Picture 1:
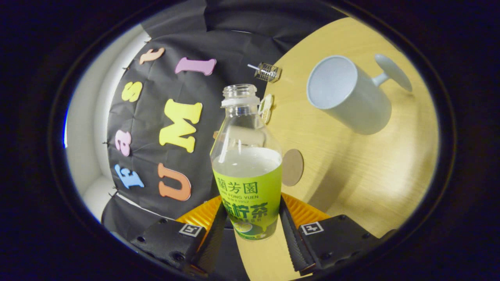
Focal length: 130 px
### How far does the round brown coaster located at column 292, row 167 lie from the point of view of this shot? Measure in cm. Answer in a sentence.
Its depth is about 30.9 cm.

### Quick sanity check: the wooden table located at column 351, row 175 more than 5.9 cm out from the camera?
yes

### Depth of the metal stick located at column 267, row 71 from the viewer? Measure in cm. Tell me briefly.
About 47.2 cm from the camera.

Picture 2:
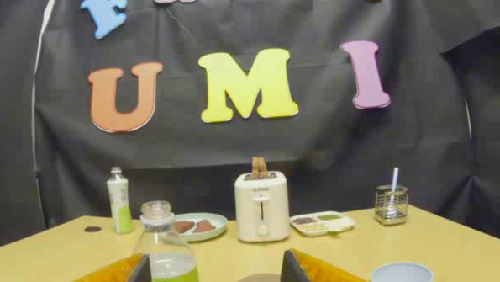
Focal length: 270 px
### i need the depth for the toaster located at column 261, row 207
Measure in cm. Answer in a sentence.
It's roughly 57.7 cm from the lens.

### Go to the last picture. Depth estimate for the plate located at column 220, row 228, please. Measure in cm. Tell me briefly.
63.5 cm.

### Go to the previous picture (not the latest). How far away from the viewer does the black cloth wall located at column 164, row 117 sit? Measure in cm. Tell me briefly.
66.1 cm.

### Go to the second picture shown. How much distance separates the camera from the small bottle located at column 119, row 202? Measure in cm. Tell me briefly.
About 64.4 cm.

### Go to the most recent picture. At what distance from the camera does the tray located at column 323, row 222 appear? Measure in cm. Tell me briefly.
Somewhere near 63.9 cm.

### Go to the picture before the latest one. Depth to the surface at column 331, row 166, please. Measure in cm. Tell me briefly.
Maybe 18.9 cm.

